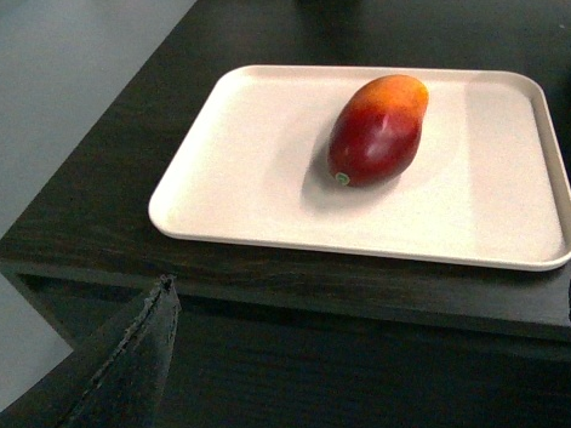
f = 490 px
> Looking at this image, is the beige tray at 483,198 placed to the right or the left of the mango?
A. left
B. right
B.
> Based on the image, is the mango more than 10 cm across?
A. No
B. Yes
A.
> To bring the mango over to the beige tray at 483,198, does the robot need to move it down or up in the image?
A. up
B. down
B.
